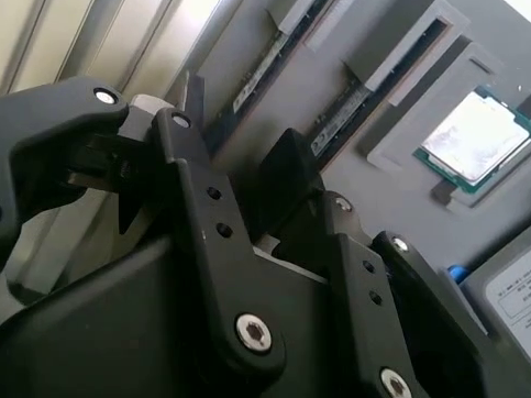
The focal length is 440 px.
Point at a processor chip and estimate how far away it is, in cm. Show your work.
Location: (484, 132)
Edge pixels: (442, 175), (509, 108)
Apparent size = √((509 - 442)² + (175 - 108)²) = 95 px
Physical size ≈ 3.7 cm
Distance = focal length · physical size / apparent size = 440 · 3.7 / 95 = 17.1 cm
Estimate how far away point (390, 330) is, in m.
0.079
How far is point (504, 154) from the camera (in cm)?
17.6
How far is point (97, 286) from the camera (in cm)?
6.6
